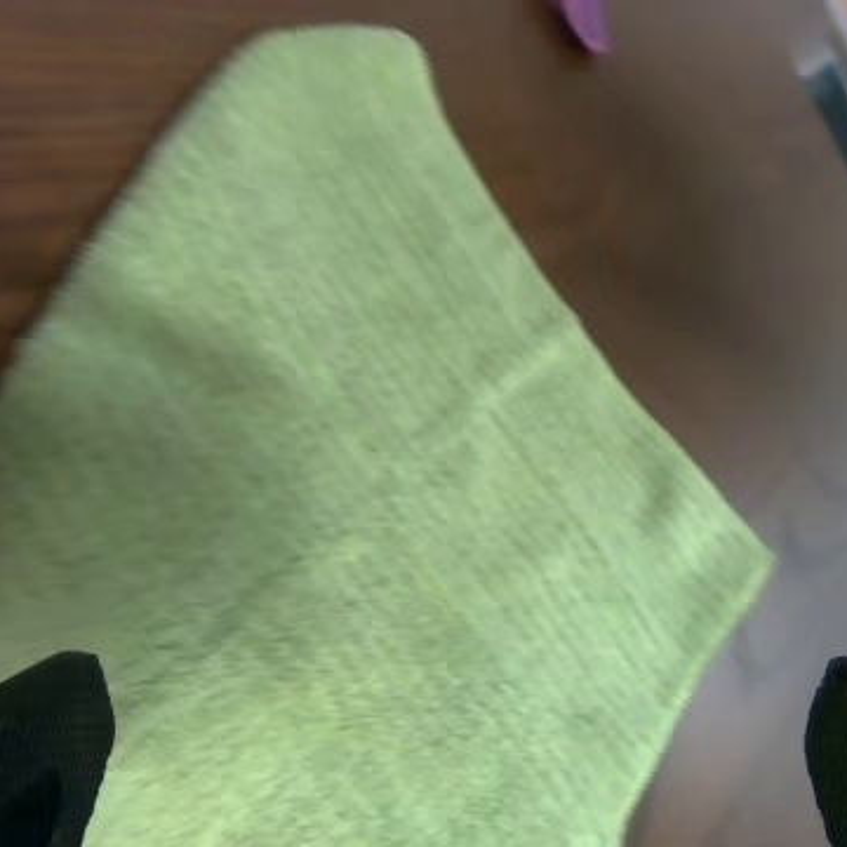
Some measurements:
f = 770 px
Input: Are the gripper and the cloth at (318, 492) aligned to within 3 centimeters?
Output: No
Input: What's the camera depth reading for the cloth? Reply in plain English.
Output: About 23.1 centimeters.
